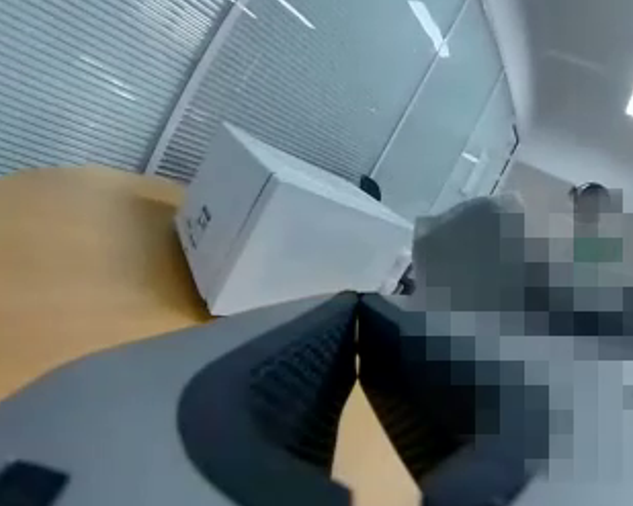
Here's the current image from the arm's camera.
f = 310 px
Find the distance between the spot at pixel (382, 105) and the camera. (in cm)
134.5 centimeters from the camera.
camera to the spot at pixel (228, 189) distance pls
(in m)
Around 0.505 meters.
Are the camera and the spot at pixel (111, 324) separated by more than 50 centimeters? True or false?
false
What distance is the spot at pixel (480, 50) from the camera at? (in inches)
It's 63.2 inches away.
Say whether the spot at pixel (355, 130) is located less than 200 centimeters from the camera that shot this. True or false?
true
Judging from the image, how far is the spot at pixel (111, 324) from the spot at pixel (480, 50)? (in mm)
Roughly 2342 millimeters.
